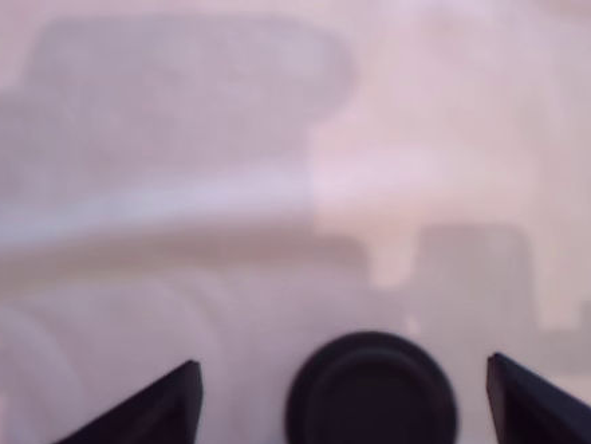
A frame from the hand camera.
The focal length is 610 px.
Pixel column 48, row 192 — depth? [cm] 17.6 cm
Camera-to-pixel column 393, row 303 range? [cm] 17.1 cm
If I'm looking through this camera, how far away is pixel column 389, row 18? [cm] 18.6 cm
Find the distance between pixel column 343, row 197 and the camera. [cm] 17.6 cm
